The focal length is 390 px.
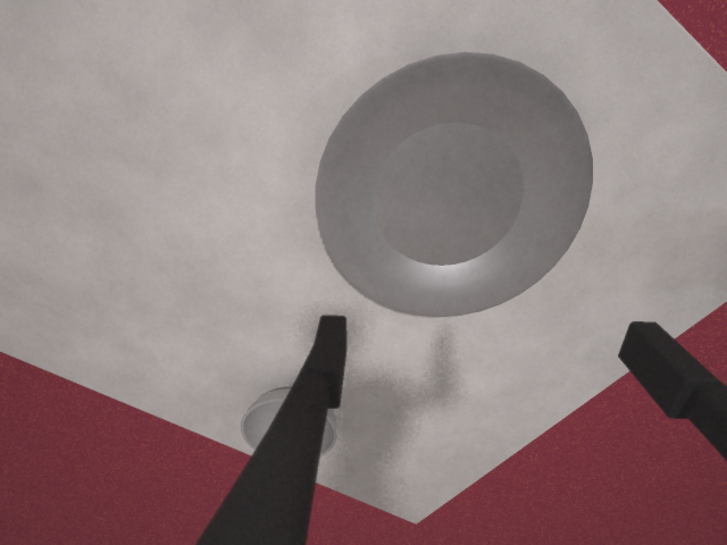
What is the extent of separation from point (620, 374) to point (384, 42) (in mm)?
361

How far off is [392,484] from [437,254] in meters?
0.316

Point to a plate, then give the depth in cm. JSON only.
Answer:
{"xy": [453, 184], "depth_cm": 28.8}

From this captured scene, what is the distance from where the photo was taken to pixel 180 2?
241 mm

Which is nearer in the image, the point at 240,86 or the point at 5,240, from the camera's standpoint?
the point at 240,86

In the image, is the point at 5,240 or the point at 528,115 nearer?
the point at 528,115

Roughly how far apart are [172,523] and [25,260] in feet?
7.813

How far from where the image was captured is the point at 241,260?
330 millimetres

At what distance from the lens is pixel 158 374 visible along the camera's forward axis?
399mm

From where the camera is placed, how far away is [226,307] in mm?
354

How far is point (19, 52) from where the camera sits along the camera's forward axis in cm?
25.8

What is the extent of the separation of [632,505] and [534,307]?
7.361 feet

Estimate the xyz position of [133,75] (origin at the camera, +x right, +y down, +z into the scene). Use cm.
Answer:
(-15.3, -13.1, 26.2)

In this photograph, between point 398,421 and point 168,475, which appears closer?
point 398,421

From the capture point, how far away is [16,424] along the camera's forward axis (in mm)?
1761

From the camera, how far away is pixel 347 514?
2.037 m

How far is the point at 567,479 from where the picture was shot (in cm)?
183.3

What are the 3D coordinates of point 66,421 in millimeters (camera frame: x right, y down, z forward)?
(-1310, 659, 1742)
